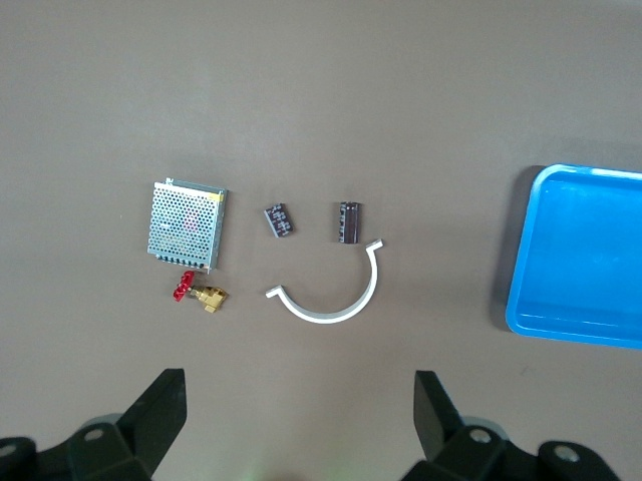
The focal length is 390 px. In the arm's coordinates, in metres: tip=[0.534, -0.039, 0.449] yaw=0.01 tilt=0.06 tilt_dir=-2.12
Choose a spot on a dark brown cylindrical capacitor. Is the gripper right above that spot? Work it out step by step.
Dark brown cylindrical capacitor: at (348, 217)
Going straight down, the gripper lands at: (327, 243)
Error right in the image ≈ 0.033 m
Error up in the image ≈ 0.041 m
Image right, in the arm's axes = (cos(yaw), sin(yaw)) = (cos(0.01), sin(0.01)) = (1.000, 0.010)
Image up, in the arm's axes = (-sin(yaw), cos(yaw)) = (-0.010, 1.000)
Move = error right · image right + error up · image up = 0.033 · (1.000, 0.010) + 0.041 · (-0.010, 1.000) = (0.033, 0.041) m
New position = tip + move = (0.534, -0.039) + (0.033, 0.041) = (0.567, 0.002) m
Length of the move = √(0.033² + 0.041²) = 0.053 m
Lined up (within 0.02 m)? 0.053 ≥ 0.02, so no
